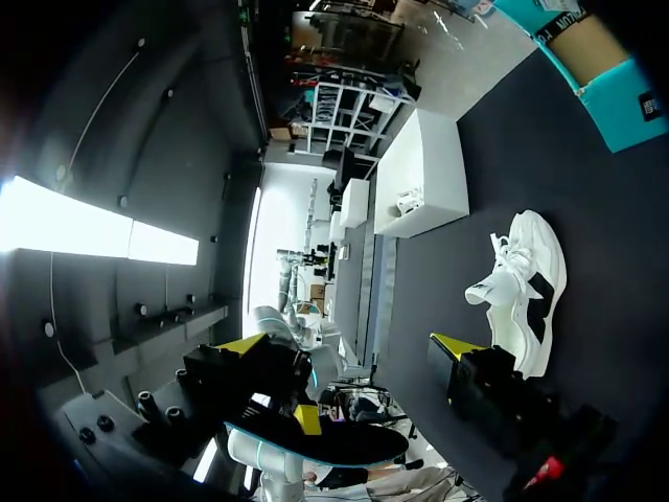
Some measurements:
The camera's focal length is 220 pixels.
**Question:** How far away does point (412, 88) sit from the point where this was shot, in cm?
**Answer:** ~235.5 centimetres

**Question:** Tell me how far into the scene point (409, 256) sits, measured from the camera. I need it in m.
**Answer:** ~0.828 metres

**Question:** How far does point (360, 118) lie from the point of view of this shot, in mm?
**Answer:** ~3746 millimetres

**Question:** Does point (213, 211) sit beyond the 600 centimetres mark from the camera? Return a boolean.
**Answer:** False

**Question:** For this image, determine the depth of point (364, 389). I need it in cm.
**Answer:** ~211.0 centimetres

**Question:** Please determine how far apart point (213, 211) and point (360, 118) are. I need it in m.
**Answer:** ~3.629 metres

